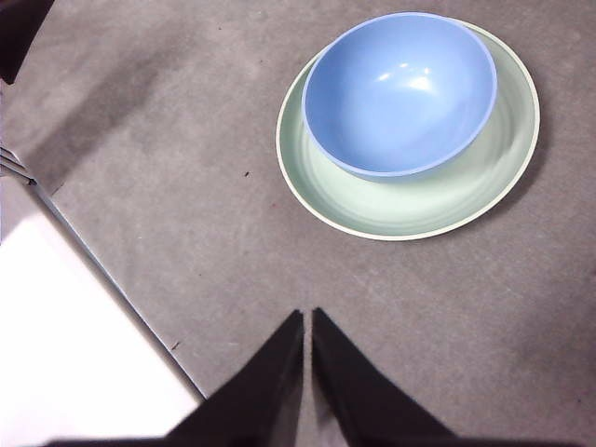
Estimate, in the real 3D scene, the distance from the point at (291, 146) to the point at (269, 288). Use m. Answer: 0.122
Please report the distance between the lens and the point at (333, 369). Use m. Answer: 0.087
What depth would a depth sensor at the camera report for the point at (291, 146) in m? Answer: 0.363
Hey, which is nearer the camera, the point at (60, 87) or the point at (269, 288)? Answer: point at (269, 288)
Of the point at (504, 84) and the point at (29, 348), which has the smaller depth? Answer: point at (504, 84)
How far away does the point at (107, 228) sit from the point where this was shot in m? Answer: 0.403
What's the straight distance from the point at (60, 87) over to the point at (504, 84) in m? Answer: 0.468
